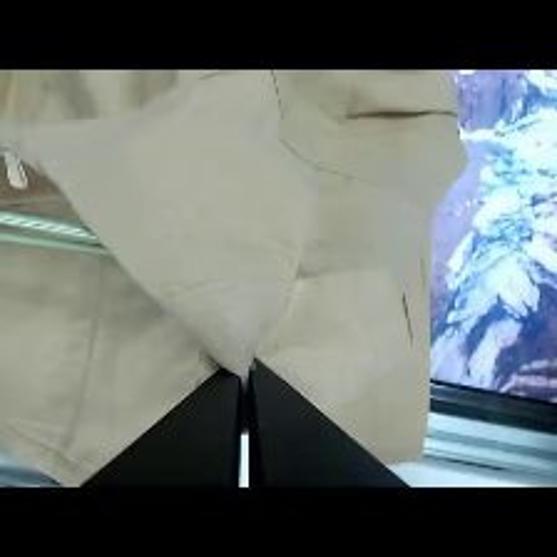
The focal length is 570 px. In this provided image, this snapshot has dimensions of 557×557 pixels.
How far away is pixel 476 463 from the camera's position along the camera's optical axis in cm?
47.5

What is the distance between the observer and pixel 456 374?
456 millimetres

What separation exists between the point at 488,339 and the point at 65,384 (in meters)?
0.34

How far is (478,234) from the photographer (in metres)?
0.42

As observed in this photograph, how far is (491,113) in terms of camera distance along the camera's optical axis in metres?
0.40

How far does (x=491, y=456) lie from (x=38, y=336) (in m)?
0.38

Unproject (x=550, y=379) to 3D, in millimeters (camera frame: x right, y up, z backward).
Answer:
(243, -55, -450)

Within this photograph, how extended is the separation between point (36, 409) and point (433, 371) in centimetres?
33.3

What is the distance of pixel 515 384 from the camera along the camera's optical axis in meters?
0.45

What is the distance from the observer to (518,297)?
17.12 inches

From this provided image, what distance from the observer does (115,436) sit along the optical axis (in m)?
0.48

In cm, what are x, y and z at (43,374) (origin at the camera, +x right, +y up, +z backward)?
(-16.5, -5.4, -47.5)

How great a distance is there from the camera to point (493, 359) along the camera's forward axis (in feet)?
1.48

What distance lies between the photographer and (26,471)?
50.7 cm

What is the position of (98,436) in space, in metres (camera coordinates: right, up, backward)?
(-0.123, -0.109, -0.487)

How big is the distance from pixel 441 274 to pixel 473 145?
96mm

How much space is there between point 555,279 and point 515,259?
34mm

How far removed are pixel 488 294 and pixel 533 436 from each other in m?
0.13
